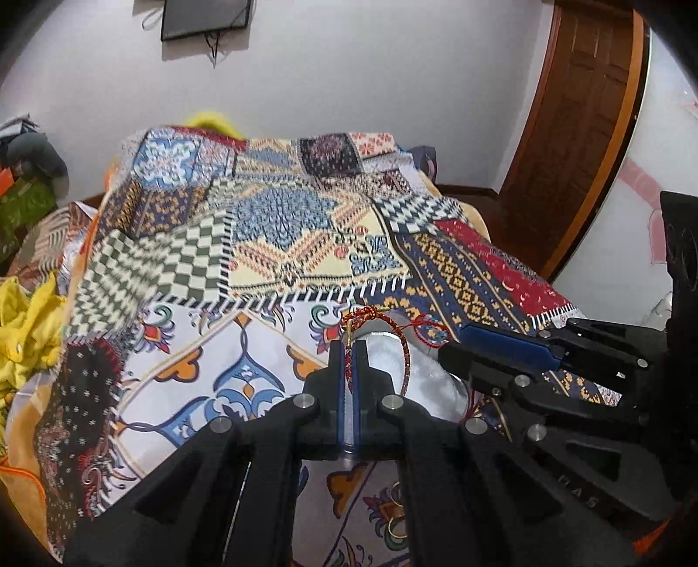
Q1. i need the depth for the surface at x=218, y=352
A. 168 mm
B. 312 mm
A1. A

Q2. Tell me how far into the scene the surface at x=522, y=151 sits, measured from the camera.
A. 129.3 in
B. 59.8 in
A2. B

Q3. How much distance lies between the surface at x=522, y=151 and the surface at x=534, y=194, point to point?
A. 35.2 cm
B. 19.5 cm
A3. A

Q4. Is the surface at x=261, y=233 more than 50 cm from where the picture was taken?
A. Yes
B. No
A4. B

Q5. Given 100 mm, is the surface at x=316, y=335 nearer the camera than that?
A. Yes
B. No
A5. B

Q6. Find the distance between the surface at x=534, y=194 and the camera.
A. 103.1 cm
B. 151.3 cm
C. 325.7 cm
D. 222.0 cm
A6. B

